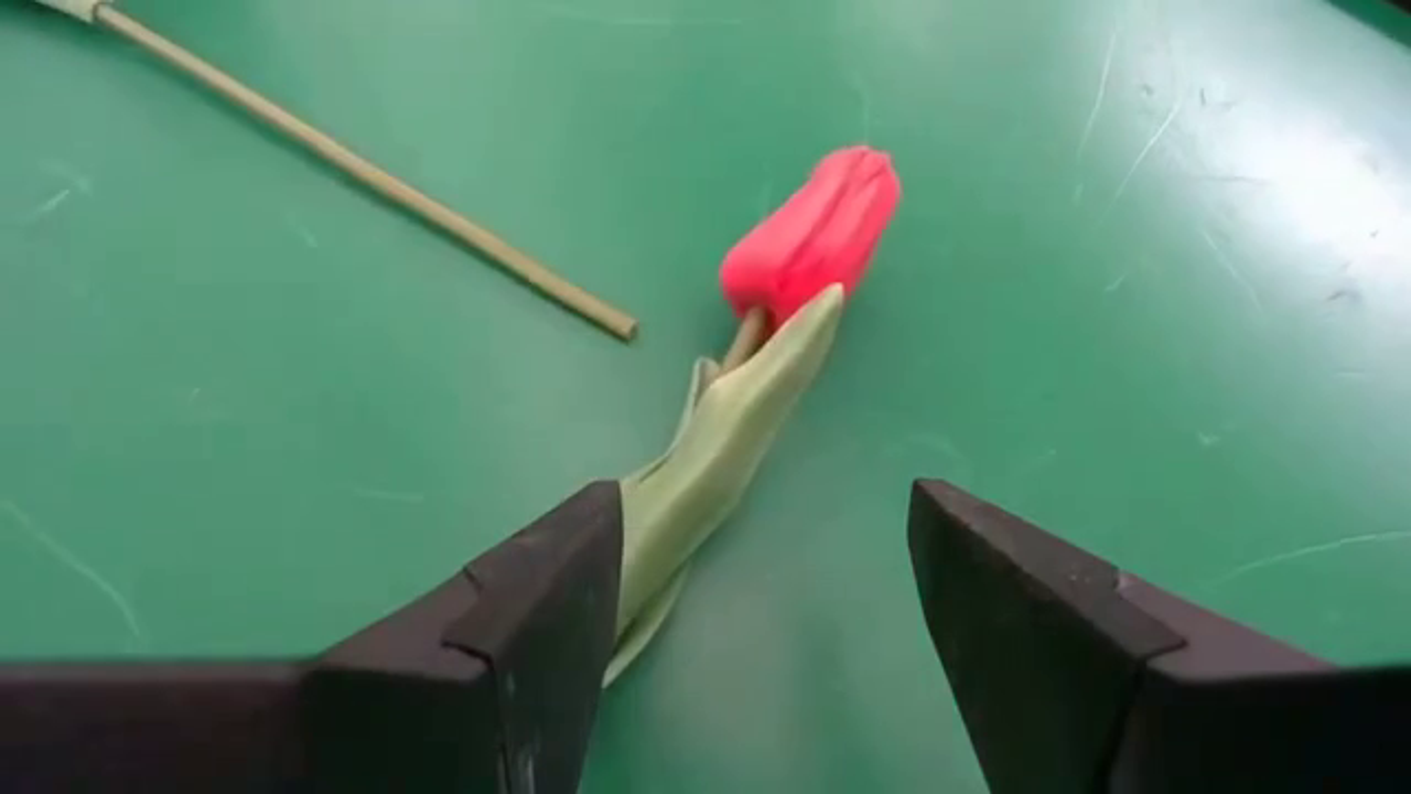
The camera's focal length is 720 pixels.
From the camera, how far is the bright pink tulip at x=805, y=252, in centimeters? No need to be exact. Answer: Estimated at 15 centimeters.
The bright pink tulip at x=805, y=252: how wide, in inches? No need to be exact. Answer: About 1 inch.
